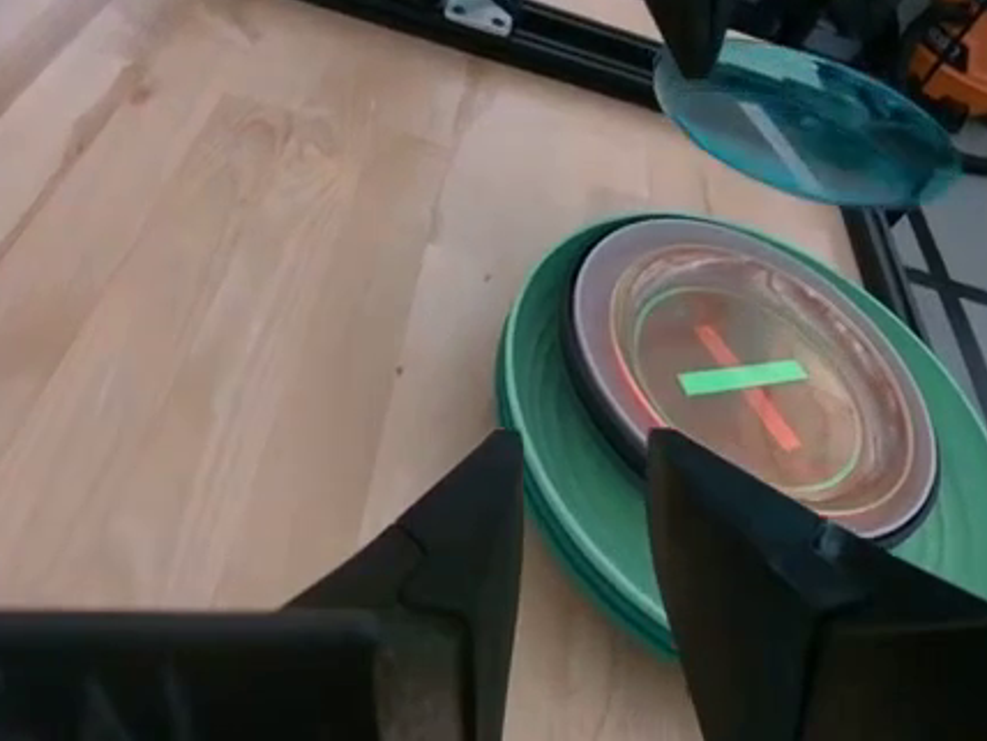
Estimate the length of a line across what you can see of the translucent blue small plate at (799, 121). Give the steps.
Actual span: about 13.6 cm
Opposite edges: (656, 75), (958, 176)
Span in the image = sqrt((958 - 656)^2 + (176 - 75)^2) = 318 px
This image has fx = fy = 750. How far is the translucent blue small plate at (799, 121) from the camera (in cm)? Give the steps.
Depth = focal length * actual span / span in the image = 750 * 13.6 / 318 = 32.1 cm
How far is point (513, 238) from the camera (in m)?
0.447
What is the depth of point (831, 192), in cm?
30.6
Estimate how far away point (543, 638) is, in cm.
30.2
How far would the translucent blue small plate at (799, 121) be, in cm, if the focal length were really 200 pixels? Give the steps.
Depth = focal length * actual span / span in the image = 200 * 13.6 / 318 = 8.6 cm
